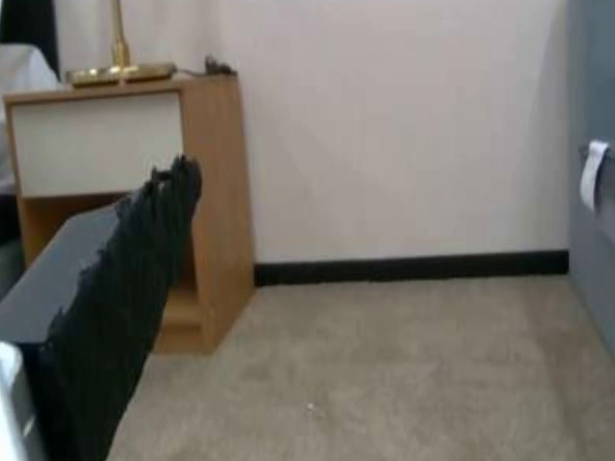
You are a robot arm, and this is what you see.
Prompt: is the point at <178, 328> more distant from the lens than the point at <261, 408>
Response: yes

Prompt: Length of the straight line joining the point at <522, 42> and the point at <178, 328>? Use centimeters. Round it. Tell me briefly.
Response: Best guess: 95 cm.

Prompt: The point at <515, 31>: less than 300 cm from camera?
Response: yes

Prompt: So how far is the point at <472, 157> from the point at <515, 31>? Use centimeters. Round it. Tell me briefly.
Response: About 26 cm apart.

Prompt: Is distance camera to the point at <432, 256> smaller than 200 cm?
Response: yes

